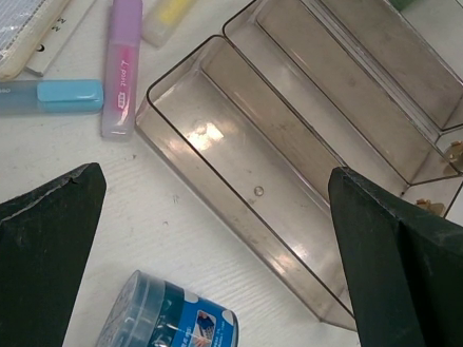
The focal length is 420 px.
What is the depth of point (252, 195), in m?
0.341
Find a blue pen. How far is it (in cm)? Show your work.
Pixel: (20, 97)
Opposite edges: (8, 84), (8, 114)
Size in pixels = 114 − 84 = 30 px
Real size ≈ 2.1 cm
Distance = focal length × real size / size in pixels = 420 × 2.1 / 30 = 29.4 cm
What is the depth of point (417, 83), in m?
0.429
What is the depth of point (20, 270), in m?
0.094
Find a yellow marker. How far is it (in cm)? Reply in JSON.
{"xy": [164, 19], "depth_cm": 34.6}
